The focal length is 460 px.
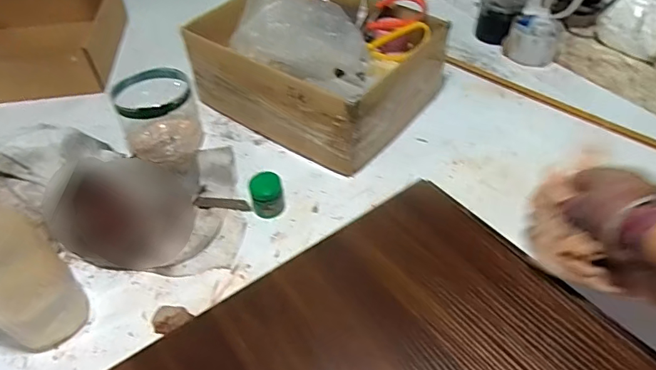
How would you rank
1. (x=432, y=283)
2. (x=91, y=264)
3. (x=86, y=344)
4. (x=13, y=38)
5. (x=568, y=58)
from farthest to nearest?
(x=13, y=38) > (x=568, y=58) > (x=91, y=264) > (x=86, y=344) > (x=432, y=283)

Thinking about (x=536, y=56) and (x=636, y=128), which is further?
(x=536, y=56)

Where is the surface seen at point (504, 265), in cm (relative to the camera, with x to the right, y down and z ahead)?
(16.9, 7.7, 43.7)

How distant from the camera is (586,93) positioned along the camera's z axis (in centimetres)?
73.6

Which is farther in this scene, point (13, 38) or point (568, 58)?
point (13, 38)

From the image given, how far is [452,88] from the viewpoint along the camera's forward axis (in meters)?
0.756

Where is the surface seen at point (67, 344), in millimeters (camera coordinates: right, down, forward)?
(-266, 163, 483)

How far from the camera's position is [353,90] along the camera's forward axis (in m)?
0.621

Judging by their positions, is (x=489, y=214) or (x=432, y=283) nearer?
(x=432, y=283)

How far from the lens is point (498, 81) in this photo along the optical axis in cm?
77.4

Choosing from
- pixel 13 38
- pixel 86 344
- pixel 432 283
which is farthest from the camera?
pixel 13 38

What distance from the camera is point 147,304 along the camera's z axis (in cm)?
50.8

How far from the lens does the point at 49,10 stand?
3.243 feet

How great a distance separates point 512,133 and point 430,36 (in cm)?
18.7

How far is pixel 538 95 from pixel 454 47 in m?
0.179

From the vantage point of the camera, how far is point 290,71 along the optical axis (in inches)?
23.68

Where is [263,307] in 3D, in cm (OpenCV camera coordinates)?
(-5.9, 11.3, 42.9)

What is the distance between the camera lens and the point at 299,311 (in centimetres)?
42.4

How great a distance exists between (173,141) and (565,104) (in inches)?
24.09

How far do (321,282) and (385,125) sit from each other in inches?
10.48

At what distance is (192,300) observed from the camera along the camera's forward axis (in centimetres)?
50.7

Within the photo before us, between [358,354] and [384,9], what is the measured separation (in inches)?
20.61

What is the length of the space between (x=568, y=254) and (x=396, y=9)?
458mm
